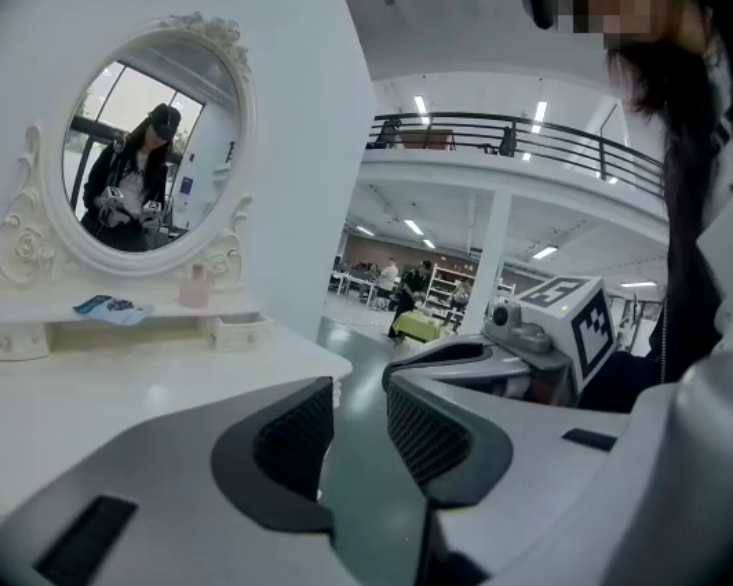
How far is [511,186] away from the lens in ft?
6.91

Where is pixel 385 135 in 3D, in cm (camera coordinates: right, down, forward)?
(32.3, -266.8, 295.3)

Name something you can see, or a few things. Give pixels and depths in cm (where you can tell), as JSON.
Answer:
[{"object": "pink bottle", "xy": [196, 287], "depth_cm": 42.9}, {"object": "blue packet", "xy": [112, 309]}, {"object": "small shut drawer", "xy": [241, 330], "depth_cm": 47.4}, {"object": "oval mirror", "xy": [148, 149]}]

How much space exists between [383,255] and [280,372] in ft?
17.61

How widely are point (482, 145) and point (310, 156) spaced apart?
3207mm

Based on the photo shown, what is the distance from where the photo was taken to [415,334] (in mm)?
3506

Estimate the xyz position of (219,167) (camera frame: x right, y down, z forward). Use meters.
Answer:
(-0.425, -0.353, 0.458)

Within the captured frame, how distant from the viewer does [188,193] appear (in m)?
0.42

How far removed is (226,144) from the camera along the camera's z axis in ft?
1.45

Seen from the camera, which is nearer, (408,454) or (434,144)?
(408,454)

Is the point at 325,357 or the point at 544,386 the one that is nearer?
the point at 544,386

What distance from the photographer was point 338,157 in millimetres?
859

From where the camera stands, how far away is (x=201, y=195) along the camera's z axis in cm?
44.9

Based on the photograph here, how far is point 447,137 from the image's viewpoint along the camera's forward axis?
2.60 meters

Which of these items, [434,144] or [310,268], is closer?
[310,268]

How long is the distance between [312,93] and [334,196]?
467mm

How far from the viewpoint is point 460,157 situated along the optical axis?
7.626 ft

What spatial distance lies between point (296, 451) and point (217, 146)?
0.71m
